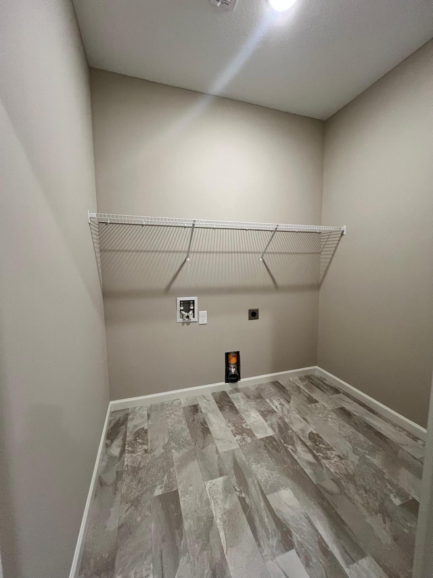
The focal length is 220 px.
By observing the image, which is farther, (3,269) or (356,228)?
(356,228)

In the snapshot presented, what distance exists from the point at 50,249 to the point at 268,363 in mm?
1970

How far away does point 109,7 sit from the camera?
44.3 inches

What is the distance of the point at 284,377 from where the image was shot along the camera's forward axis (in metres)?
2.21

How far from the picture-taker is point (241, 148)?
1.85 meters

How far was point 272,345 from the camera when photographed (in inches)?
84.4

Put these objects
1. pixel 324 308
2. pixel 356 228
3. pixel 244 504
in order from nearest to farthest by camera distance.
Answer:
1. pixel 244 504
2. pixel 356 228
3. pixel 324 308

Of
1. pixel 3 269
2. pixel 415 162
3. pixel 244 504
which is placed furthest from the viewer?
pixel 415 162

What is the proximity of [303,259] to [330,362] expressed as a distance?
1042 millimetres

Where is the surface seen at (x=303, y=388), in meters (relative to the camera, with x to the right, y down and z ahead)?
(0.81, 0.92, 2.05)

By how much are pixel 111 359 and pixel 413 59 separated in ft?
9.41

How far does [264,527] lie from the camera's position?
3.18 feet

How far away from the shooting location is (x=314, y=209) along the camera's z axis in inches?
84.3

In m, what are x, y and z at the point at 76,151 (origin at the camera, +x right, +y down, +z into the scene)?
(-0.68, -0.66, 1.07)

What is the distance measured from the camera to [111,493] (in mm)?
1118

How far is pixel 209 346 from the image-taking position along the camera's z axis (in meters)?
1.95

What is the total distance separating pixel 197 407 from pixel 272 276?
1.30m

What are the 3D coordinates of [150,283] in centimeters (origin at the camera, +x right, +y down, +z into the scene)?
(-52, -4, 175)

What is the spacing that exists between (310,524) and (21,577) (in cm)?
106

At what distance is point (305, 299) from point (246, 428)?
50.6 inches

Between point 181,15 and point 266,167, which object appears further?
point 266,167

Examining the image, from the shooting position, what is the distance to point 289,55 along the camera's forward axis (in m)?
1.41

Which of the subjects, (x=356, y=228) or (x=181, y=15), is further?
(x=356, y=228)
